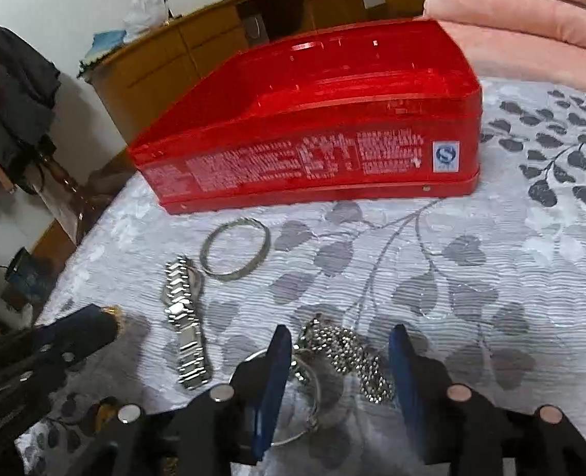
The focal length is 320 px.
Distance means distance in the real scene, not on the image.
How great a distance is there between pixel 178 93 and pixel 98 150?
0.628 metres

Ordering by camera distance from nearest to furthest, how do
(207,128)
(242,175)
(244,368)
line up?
(244,368)
(207,128)
(242,175)

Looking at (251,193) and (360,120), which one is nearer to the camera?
(360,120)

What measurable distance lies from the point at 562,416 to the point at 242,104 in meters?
0.402

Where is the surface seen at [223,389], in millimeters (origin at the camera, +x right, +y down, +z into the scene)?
(-20, 41, 78)

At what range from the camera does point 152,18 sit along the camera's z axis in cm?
120.2

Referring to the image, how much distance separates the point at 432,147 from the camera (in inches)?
6.00

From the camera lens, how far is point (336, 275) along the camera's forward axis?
16.4cm

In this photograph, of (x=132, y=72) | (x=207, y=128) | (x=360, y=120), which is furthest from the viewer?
(x=132, y=72)

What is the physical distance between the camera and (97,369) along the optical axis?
0.174 m

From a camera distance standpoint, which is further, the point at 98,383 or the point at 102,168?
the point at 102,168

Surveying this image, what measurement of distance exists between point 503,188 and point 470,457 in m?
0.171

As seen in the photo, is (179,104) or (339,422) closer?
(339,422)

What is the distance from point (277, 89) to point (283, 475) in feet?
1.302

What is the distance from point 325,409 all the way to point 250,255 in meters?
0.104

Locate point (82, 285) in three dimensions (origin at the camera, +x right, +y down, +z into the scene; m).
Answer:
(-0.196, 0.039, 0.242)

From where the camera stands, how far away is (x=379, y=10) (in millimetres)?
2878

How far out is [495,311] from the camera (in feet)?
0.393

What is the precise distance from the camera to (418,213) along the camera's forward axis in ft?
0.569

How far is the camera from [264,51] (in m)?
0.339

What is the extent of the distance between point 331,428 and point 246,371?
54 millimetres

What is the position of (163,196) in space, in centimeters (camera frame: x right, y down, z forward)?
(-10.6, -3.4, 24.1)

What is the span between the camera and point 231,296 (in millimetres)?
178
